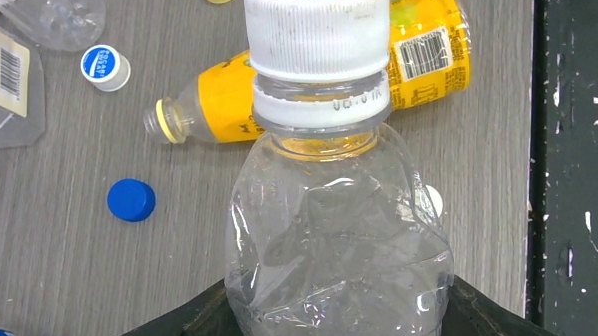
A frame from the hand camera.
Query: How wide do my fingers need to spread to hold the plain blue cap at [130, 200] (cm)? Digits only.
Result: 3.1
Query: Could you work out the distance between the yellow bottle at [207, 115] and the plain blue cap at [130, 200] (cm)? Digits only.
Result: 8.8
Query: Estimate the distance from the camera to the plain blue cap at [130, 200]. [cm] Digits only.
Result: 30.1
